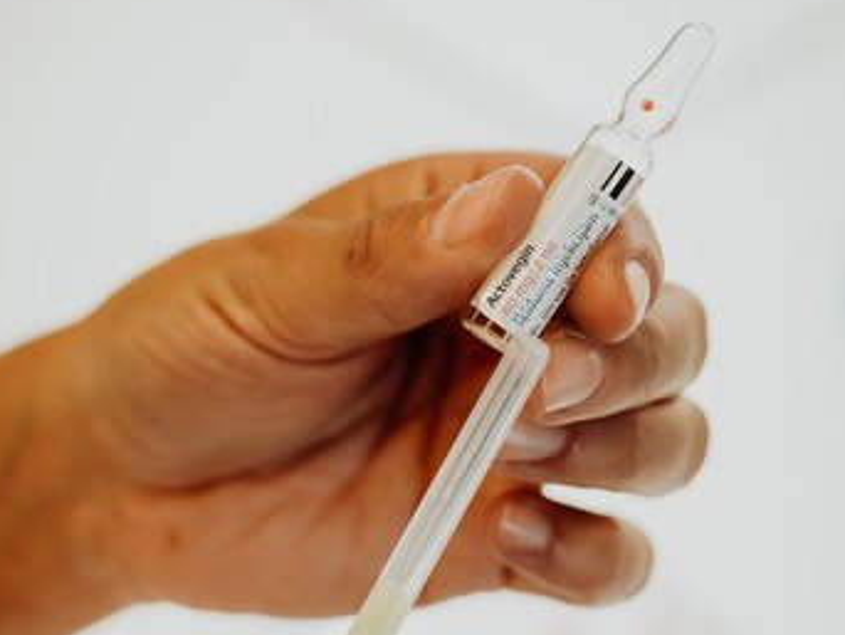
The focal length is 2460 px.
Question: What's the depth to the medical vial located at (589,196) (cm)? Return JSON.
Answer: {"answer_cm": 39}

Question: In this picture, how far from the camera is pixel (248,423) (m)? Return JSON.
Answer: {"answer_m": 0.48}

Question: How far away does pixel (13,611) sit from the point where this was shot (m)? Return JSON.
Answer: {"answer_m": 0.52}

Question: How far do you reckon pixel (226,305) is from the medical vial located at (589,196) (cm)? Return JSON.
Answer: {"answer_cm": 9}

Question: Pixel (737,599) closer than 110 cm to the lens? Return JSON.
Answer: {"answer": true}

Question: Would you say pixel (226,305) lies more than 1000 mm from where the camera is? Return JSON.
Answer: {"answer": false}

